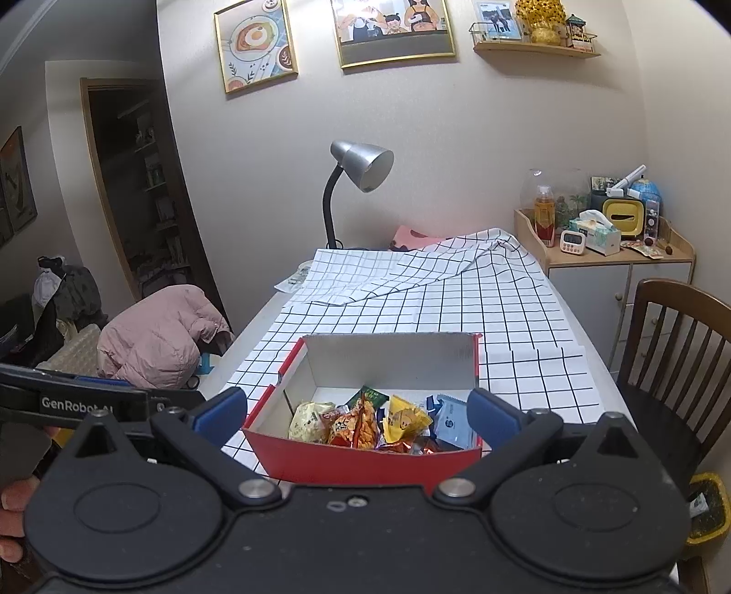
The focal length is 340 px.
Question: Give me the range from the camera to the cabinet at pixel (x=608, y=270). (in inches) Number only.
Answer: 30.7

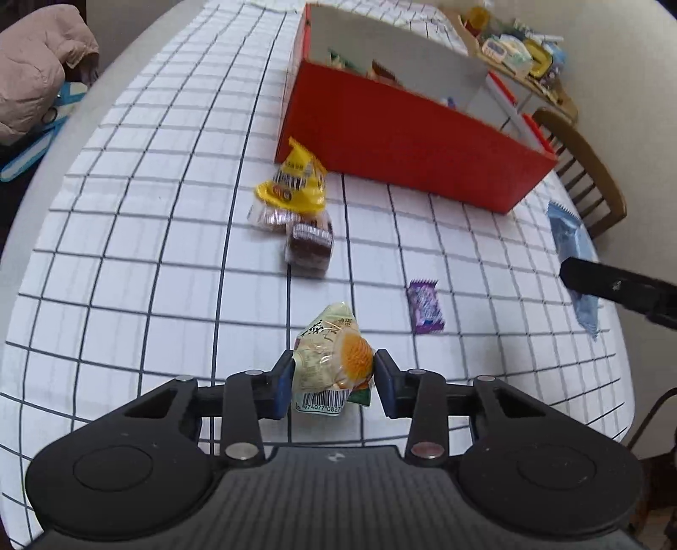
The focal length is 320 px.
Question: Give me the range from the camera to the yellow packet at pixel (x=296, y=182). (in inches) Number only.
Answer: 8.9

